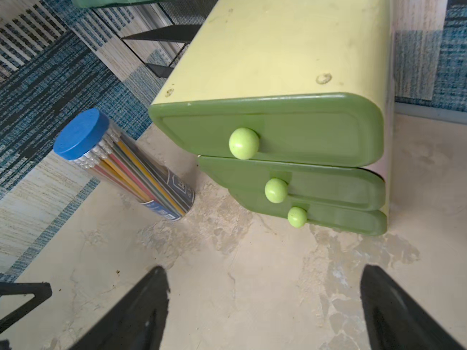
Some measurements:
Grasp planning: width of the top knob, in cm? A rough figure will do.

around 2 centimeters

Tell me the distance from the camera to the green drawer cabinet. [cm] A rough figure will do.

around 17 centimeters

